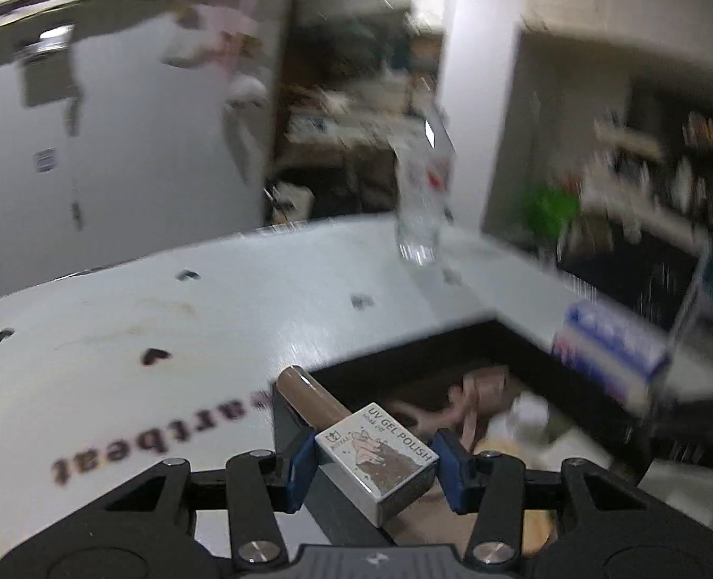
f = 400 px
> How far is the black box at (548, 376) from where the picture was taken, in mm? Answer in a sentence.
The estimated depth of the black box at (548, 376) from the camera is 267mm.
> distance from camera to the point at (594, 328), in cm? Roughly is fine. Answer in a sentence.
The point at (594, 328) appears at a camera distance of 34cm.
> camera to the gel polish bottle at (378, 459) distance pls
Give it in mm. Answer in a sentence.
The camera sees the gel polish bottle at (378, 459) at a depth of 122mm.
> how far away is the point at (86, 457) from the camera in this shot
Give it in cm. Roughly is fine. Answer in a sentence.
The camera is separated from the point at (86, 457) by 21cm.
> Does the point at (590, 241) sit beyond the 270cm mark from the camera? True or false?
false
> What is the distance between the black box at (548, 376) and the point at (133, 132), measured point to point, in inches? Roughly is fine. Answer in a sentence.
The 3D distance between the black box at (548, 376) and the point at (133, 132) comes to 42in.
